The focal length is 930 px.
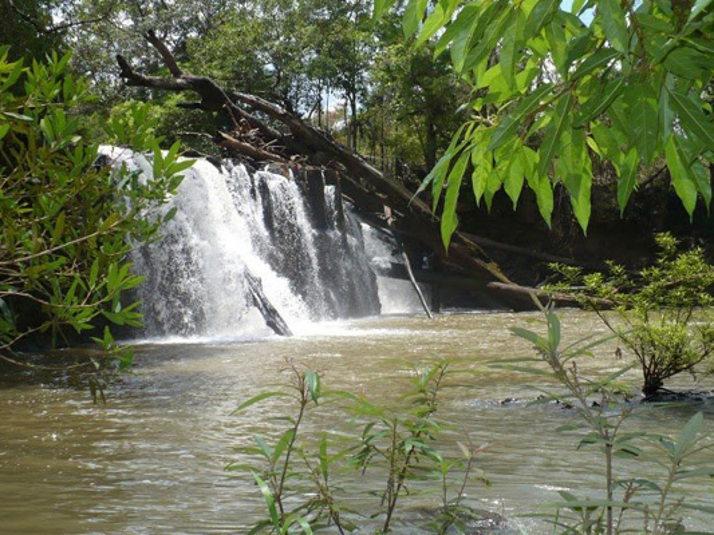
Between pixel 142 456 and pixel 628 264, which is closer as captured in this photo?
pixel 142 456

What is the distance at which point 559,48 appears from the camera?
68.4 inches

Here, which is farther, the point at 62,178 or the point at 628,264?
the point at 628,264

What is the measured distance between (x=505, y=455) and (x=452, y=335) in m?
9.00

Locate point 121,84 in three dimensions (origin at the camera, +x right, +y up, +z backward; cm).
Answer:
(-1022, 792, -4032)

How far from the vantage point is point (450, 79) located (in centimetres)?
2569

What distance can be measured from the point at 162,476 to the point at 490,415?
111 inches

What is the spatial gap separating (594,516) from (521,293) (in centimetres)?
1492

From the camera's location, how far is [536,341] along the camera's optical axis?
1.65 m

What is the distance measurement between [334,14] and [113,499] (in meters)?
32.7

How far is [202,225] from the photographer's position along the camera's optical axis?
17.5m

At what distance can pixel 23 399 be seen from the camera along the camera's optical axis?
8625 mm

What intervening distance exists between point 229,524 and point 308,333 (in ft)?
37.0

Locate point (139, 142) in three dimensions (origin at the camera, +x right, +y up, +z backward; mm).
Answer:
(-903, 521, -3872)

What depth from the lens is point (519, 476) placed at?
504 centimetres

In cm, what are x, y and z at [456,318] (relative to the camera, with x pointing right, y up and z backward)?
(200, -104, -1884)

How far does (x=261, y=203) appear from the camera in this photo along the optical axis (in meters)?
19.5

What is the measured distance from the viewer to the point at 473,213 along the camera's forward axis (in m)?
25.4

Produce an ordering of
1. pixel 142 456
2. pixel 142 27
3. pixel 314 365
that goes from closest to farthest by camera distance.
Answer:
pixel 142 456 < pixel 314 365 < pixel 142 27

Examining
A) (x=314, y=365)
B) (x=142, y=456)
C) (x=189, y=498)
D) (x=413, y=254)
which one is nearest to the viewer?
(x=189, y=498)

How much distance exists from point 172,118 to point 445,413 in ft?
95.2

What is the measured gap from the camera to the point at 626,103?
1.69 metres

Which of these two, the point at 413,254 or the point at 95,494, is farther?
the point at 413,254
